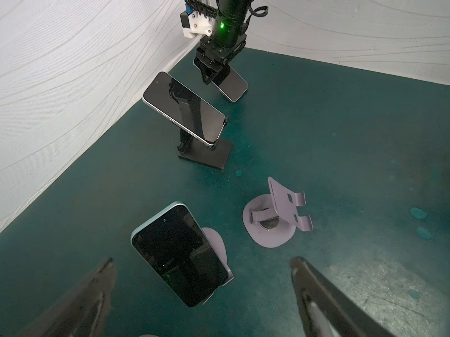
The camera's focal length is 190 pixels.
Which object is closer to the gripper's fingertips, the black stand at (x=193, y=150) or the propped phone at (x=169, y=240)?
propped phone

If the robot picked up the black stand at (x=193, y=150), which horizontal direction would it need to carry it to reach the purple phone stand at (x=268, y=232)?
right

As seen in the frame, should the black stand at (x=193, y=150) be carried up or down to reach the purple phone stand at (x=268, y=232)?
down

